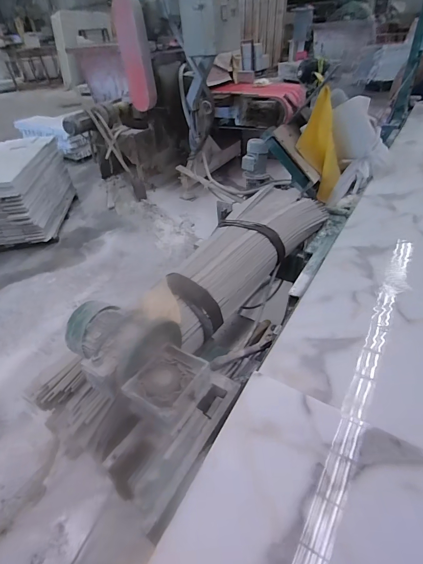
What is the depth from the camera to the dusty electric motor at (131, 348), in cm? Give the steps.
Opposite edges: (91, 385), (174, 321)
True size across the line of sight ≈ 23.7 cm
Size in pixels = √((174 - 91)² + (385 - 321)²) = 105 px
Focal length ≈ 320 px
Depth = focal length · true size / size in pixels = 320 · 23.7 / 105 = 72.2 cm
